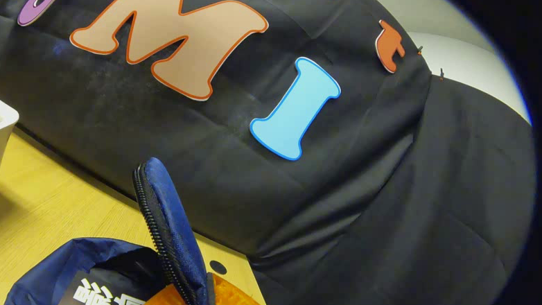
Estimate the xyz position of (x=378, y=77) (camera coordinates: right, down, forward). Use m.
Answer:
(0.400, -0.303, 0.679)

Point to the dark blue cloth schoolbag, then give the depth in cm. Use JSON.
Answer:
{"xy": [170, 232], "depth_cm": 8.6}

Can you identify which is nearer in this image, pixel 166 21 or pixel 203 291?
pixel 203 291

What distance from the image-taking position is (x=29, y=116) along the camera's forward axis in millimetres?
300

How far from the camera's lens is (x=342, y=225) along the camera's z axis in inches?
28.61

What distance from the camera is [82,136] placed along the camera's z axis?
15.60 inches

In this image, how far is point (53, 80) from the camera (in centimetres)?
30.5

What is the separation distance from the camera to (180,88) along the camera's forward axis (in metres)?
0.44

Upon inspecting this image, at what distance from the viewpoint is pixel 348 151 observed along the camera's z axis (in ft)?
2.19

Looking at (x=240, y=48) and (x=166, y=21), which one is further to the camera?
(x=240, y=48)

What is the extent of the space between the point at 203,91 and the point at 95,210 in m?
0.40

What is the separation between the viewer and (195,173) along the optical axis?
1.708 ft

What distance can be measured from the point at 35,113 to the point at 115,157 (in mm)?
282

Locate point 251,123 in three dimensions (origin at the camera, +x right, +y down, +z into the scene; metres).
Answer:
(-0.044, -0.079, 0.534)

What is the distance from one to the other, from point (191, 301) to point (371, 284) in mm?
788

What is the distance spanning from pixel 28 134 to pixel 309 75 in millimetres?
819

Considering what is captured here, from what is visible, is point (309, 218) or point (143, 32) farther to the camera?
point (309, 218)

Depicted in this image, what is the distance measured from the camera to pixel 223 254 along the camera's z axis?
593mm
